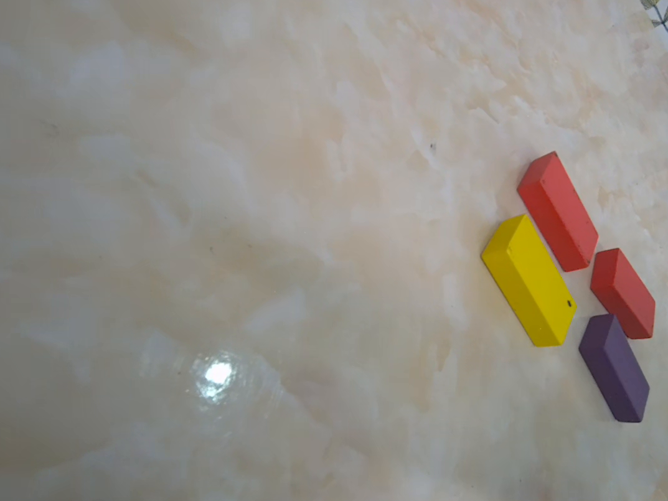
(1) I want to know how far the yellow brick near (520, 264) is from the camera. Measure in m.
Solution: 0.203 metres.
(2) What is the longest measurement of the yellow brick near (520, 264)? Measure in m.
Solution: 0.065 metres.
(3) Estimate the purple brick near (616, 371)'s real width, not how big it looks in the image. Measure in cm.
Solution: 3.0 centimetres.
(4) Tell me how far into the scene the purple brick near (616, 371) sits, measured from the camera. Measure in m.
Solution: 0.247 metres.
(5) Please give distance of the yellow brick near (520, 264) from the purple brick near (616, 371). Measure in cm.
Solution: 10.2 centimetres.
